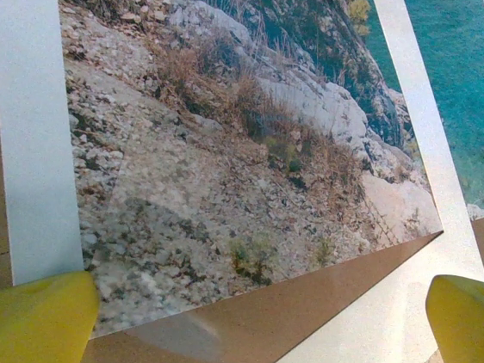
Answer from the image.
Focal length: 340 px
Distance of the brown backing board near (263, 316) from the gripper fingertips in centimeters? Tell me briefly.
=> The separation between the fingertips and the brown backing board near (263, 316) measures 3.5 cm.
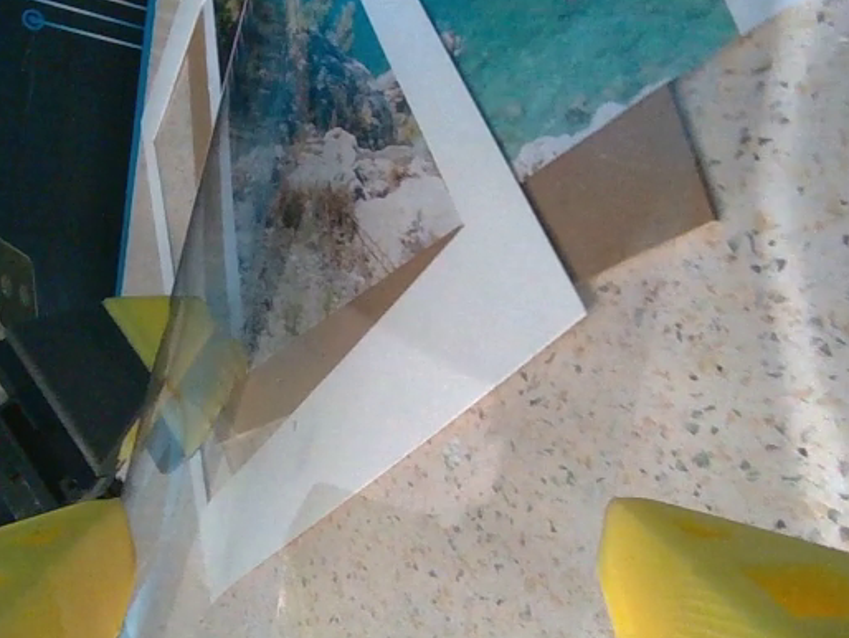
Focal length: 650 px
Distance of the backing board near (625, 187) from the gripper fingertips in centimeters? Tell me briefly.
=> The separation between the fingertips and the backing board near (625, 187) measures 11.3 cm.
